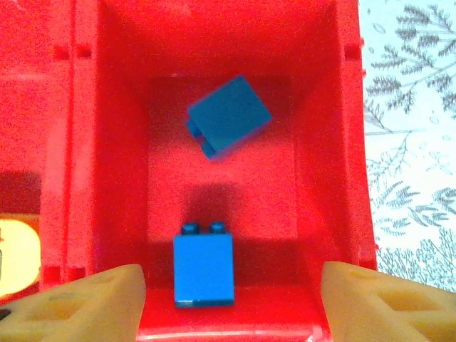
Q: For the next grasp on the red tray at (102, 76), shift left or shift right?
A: left
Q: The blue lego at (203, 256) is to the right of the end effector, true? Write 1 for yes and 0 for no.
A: 0
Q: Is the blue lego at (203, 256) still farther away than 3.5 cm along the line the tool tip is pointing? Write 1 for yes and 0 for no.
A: 1
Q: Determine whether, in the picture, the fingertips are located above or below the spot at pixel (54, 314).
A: above
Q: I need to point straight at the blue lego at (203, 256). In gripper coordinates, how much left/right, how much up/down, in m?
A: left by 0.015 m, down by 0.033 m
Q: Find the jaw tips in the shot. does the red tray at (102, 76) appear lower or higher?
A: higher
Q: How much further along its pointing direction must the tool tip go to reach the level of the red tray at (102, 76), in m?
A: about 0.054 m
